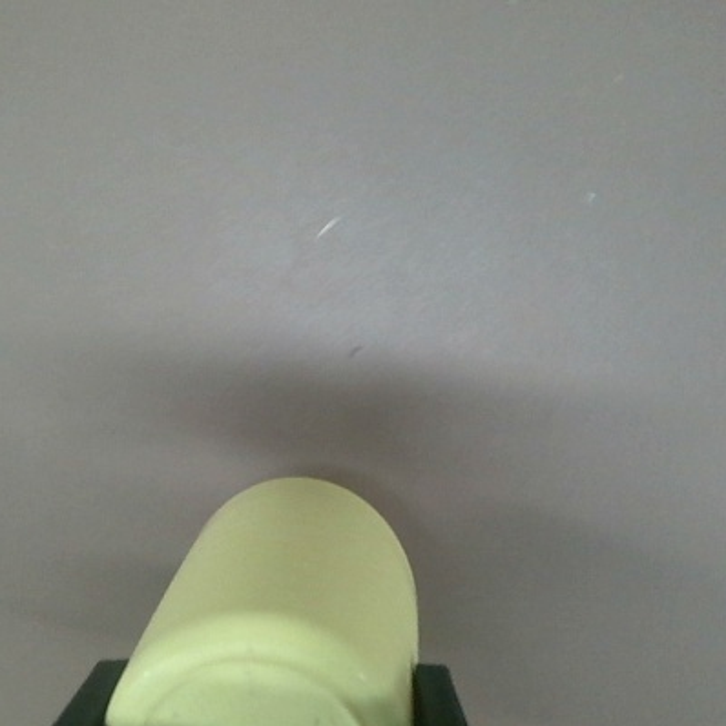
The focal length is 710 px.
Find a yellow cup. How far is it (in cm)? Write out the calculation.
Pixel: (259, 715)
Edges: (123, 676), (409, 676)
Apparent span = 409 − 123 = 286 px
True span ≈ 5.4 cm
Depth = focal length × true span / apparent span = 710 × 5.4 / 286 = 13.4 cm
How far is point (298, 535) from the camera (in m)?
0.169
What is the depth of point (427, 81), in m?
0.238
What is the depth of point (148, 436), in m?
0.261
